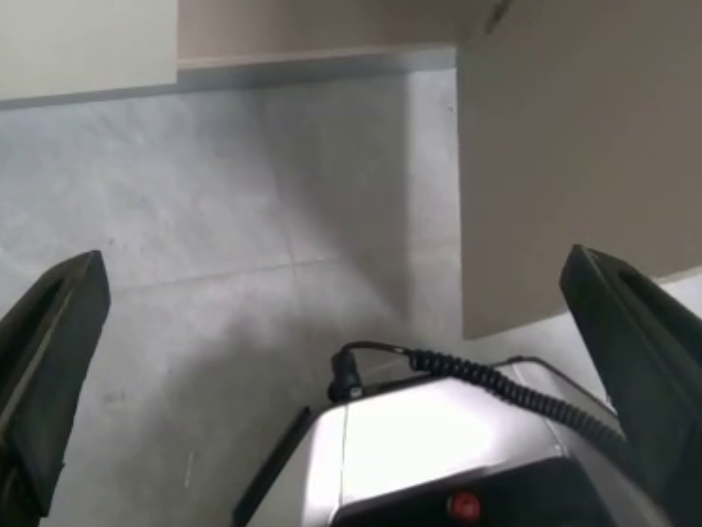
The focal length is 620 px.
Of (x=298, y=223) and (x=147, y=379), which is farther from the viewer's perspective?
(x=298, y=223)

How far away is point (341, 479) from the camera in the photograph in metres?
0.541

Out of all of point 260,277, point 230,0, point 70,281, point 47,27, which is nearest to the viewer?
point 70,281

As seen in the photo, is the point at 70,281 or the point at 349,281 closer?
the point at 70,281

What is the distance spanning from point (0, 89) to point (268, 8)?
310 millimetres

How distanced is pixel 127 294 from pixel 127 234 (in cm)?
8.0

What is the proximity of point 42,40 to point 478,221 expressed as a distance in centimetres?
51.9

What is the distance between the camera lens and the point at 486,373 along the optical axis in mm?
592

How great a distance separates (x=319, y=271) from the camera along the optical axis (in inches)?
32.95

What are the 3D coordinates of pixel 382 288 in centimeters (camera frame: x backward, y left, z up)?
(-85.8, -4.0, -3.6)

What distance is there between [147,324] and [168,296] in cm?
4.5

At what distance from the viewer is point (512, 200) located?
702 millimetres

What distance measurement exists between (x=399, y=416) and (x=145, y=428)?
1.116 feet

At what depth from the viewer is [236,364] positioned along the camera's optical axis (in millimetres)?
773

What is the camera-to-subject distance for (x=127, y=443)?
0.711 m

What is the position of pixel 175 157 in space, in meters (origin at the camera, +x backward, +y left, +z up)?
(-0.820, 0.239, 0.144)

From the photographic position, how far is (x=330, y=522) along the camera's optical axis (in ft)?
1.742

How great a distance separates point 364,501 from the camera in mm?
549

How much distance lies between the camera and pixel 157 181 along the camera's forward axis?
80.3 cm

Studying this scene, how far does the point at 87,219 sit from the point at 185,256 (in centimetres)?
13.3

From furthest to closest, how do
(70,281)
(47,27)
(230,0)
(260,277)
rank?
(260,277) → (230,0) → (47,27) → (70,281)

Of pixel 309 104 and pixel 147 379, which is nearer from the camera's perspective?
pixel 147 379

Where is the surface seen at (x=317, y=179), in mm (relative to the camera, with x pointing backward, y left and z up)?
(-871, 52, 117)
